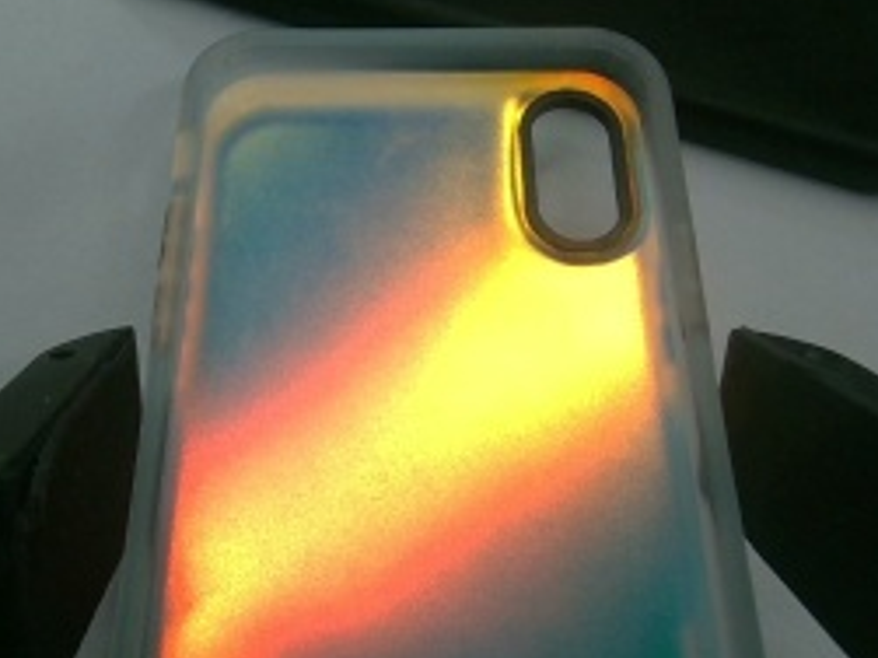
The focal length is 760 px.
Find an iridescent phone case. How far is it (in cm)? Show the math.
Pixel: (435, 600)
Edges: (148, 406), (715, 406)
Apparent span = 715 - 148 = 567 px
Real span ≈ 6.4 cm
Depth = focal length * real span / apparent span = 760 * 6.4 / 567 = 8.6 cm
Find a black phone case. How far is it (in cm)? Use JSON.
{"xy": [788, 29], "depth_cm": 14.5}
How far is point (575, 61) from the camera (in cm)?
10.0
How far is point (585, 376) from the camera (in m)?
0.087
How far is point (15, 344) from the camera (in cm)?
11.1
